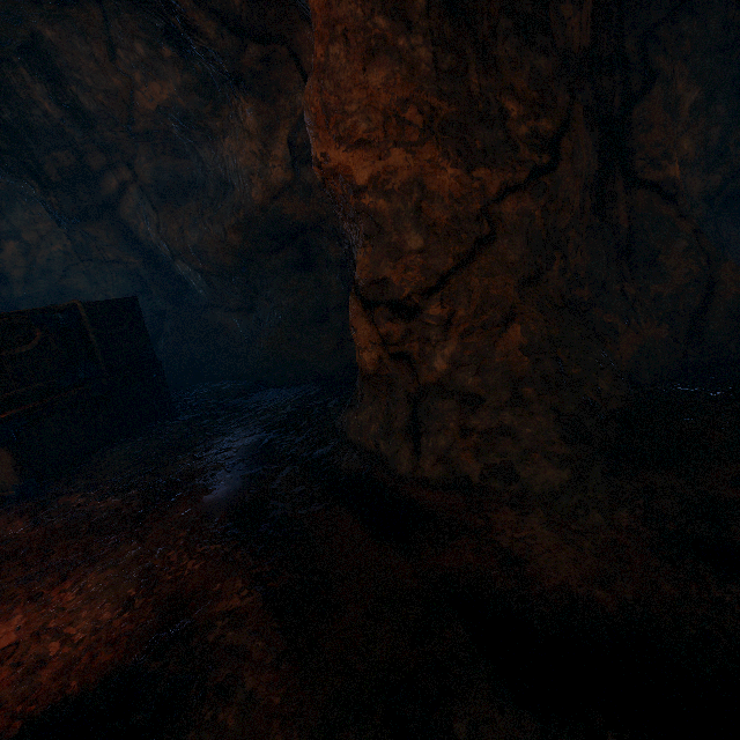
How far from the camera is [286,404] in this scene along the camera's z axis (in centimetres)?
472

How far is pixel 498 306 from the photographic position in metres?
2.40

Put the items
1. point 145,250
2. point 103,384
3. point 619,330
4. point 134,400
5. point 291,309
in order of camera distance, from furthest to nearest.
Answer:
point 145,250 > point 291,309 > point 134,400 > point 103,384 > point 619,330

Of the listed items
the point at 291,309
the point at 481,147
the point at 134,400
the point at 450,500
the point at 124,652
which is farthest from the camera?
the point at 291,309

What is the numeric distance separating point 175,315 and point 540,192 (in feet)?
22.7

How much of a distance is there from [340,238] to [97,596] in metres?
4.45

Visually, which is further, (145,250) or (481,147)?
(145,250)

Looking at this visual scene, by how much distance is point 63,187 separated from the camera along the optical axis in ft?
20.9

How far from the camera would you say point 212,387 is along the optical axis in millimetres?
6355

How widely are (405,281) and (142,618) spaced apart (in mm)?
2387

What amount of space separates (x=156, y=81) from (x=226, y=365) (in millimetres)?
4234

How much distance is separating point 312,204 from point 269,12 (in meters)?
1.87

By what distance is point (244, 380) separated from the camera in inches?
256

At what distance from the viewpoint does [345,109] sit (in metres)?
2.51

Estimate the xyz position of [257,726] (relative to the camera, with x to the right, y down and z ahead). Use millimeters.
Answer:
(-393, 1245, 1291)

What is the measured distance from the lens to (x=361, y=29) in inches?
91.7

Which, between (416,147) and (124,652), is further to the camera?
(416,147)

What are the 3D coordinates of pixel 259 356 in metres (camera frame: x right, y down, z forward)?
(-1.86, -0.22, 6.23)

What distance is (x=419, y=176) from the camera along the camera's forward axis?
2.48m

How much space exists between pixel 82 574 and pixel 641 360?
15.3 feet

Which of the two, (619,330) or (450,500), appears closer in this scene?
(450,500)

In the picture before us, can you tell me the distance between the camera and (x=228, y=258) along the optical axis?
5922 mm

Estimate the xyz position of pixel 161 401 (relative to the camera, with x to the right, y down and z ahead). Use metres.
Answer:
(-2.88, 0.44, 5.11)
